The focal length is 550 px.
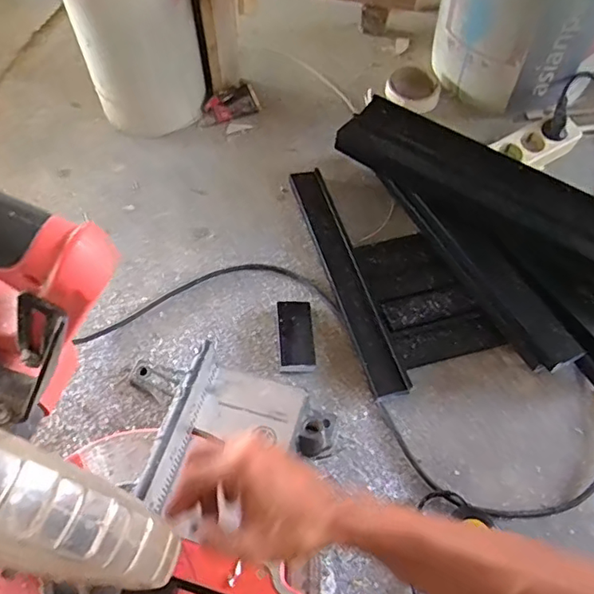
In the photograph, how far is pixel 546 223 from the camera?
69.7 cm

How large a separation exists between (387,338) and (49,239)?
1.677ft

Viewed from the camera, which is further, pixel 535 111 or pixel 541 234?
pixel 535 111

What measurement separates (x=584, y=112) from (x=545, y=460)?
1.997ft

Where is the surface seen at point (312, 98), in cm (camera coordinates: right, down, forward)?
(2.5, -33.1, 95.7)

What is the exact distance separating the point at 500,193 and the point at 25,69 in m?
0.81

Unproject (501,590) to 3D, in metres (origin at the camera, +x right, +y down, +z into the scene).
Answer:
(0.137, 0.198, 0.360)

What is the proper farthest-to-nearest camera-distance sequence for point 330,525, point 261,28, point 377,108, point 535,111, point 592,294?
1. point 261,28
2. point 535,111
3. point 377,108
4. point 592,294
5. point 330,525

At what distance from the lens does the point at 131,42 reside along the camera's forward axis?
77.8 centimetres

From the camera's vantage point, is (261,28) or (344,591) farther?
(261,28)

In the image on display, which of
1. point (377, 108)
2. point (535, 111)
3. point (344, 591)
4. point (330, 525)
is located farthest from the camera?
point (535, 111)

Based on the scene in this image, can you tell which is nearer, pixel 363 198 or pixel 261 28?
pixel 363 198

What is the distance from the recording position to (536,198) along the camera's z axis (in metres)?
0.71

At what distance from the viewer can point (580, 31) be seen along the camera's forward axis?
811mm

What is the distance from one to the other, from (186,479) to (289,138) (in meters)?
0.62

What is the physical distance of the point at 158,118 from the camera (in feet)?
2.83

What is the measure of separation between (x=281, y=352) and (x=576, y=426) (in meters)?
0.36

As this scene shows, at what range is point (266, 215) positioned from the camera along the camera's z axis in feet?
2.67

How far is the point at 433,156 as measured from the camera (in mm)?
750

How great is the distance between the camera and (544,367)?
64.3 cm

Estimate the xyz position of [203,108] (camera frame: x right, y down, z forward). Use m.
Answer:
(-0.151, -0.300, 0.914)

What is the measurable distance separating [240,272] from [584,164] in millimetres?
565

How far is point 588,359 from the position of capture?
646 millimetres
